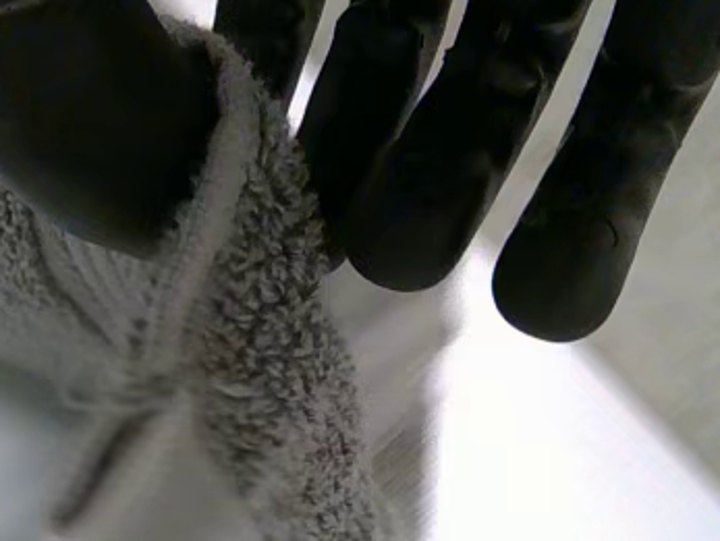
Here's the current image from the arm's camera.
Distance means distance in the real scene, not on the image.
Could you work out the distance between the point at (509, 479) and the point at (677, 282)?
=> Close to 227 mm.
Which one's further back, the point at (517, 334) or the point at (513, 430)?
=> I'd go with the point at (517, 334).
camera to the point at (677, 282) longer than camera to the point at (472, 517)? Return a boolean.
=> true
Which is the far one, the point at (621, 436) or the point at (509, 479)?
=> It's the point at (621, 436).
